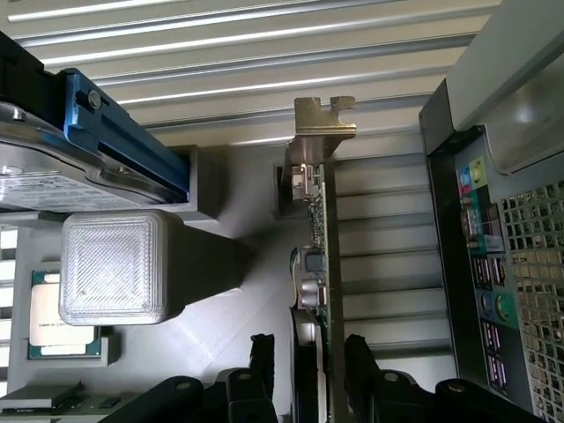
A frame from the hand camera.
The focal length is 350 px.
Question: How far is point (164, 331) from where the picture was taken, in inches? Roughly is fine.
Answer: around 9 in

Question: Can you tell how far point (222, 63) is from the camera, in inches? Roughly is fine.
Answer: around 10 in

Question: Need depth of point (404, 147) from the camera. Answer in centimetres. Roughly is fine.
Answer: around 23 cm

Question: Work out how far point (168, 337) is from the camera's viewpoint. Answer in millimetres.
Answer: around 220 mm

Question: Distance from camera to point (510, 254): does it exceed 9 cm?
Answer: yes

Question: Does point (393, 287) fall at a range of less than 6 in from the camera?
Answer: no

